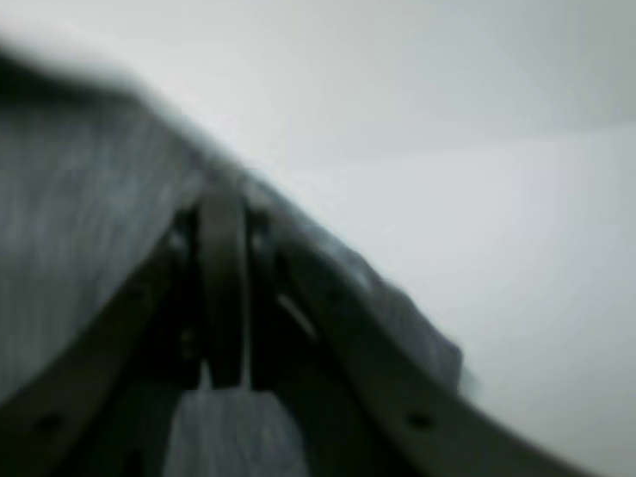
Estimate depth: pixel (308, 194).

174mm

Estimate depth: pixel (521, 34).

207mm

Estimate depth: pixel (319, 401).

76mm

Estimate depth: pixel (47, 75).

170mm

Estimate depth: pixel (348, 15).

200mm

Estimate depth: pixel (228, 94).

182mm

